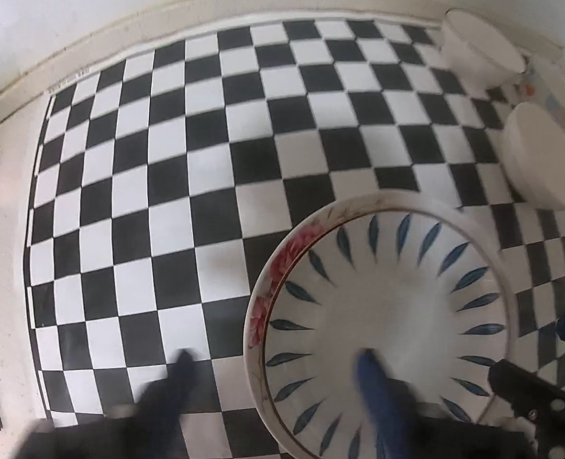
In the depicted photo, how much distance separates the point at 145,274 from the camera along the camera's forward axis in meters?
0.23

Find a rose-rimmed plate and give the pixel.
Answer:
[273, 274]

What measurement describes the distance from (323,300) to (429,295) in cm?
9.0

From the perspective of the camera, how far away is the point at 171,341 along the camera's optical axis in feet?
0.70

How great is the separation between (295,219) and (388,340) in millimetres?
121

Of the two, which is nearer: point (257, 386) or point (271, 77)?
point (257, 386)

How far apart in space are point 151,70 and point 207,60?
6.8 centimetres

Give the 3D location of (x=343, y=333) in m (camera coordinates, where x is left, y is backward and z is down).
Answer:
(-0.046, -0.207, 0.076)

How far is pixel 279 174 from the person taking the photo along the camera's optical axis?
24.9cm

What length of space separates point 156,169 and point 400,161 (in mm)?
225

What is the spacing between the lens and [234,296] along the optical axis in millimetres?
221

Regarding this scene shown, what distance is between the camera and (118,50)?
305 millimetres

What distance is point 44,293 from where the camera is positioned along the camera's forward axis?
0.721 feet

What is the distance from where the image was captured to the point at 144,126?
265 millimetres

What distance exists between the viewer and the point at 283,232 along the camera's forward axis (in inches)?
9.27

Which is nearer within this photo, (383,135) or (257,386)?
(257,386)

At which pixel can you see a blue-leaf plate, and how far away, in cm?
(393, 317), 21.0 cm

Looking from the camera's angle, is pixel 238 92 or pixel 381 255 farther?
pixel 238 92

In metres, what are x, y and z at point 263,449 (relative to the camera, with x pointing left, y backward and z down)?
(0.014, -0.189, 0.177)
